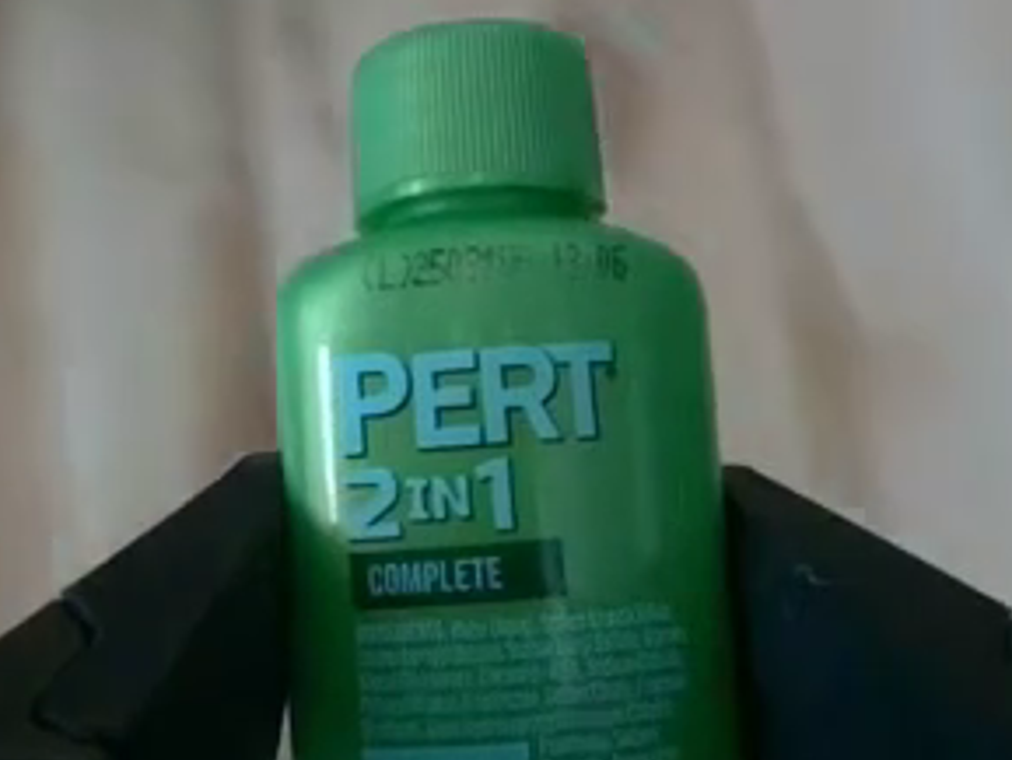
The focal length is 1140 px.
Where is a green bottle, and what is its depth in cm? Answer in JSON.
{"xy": [516, 730], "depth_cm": 8.2}
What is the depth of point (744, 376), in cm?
19.8
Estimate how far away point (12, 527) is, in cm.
20.1
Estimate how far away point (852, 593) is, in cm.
7.6
